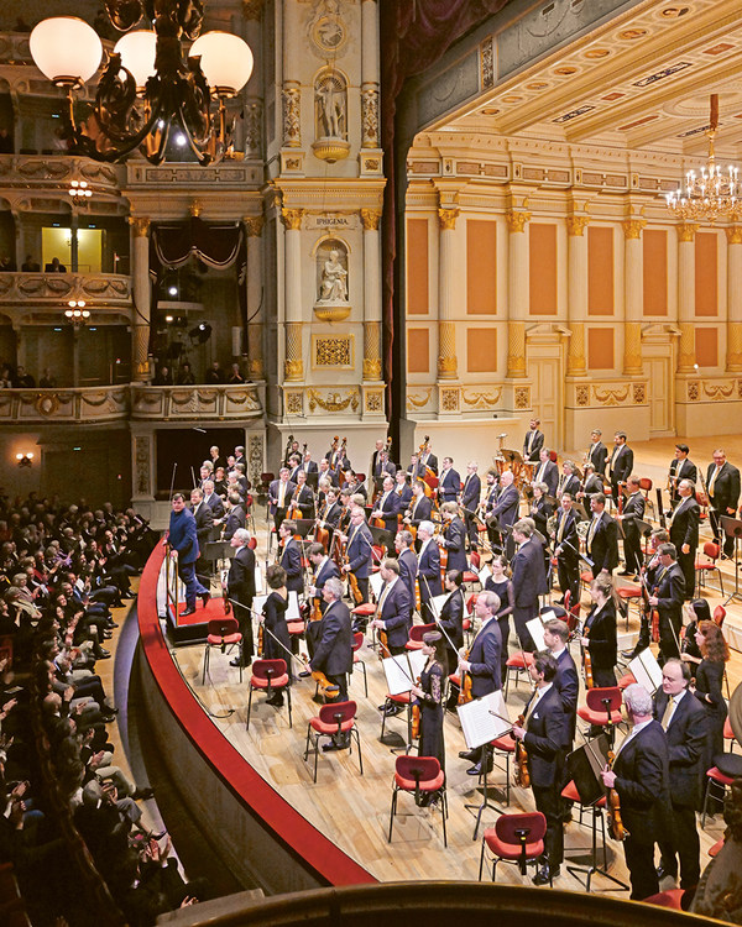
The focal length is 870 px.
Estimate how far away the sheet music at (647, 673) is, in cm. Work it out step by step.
Edge pixels: (637, 655), (656, 690)
Real span ~ 30.0 cm
Span in pixels = sqrt((656 - 637)**2 + (690 - 655)**2) = 40 px
Distance = focal length * real span / span in pixels = 870 * 30.0 / 40 = 652.5 cm
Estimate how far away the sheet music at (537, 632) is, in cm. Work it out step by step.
Edge pixels: (531, 619), (545, 650)
Real span ~ 29.0 cm
Span in pixels = sqrt((545 - 531)**2 + (650 - 619)**2) = 34 px
Distance = focal length * real span / span in pixels = 870 * 29.0 / 34 = 742.1 cm
